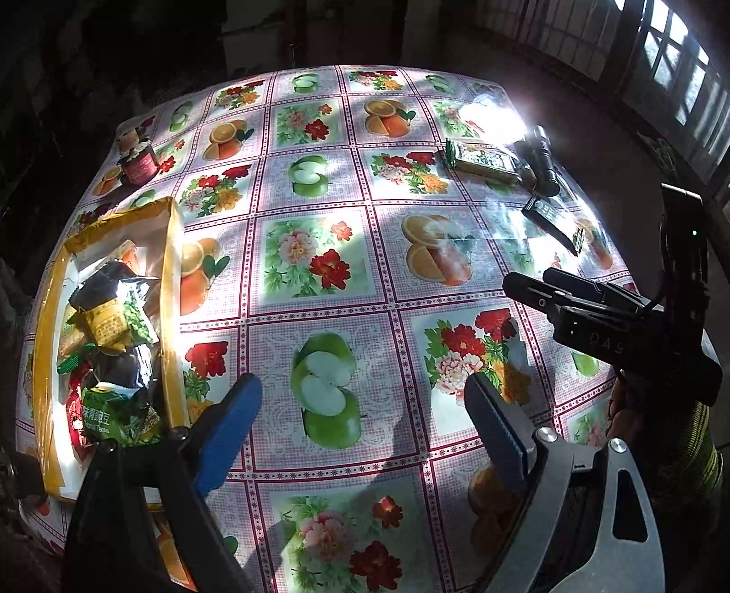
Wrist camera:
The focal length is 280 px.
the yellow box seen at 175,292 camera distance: 21 cm
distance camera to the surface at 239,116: 35 cm
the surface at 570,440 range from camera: 17 cm
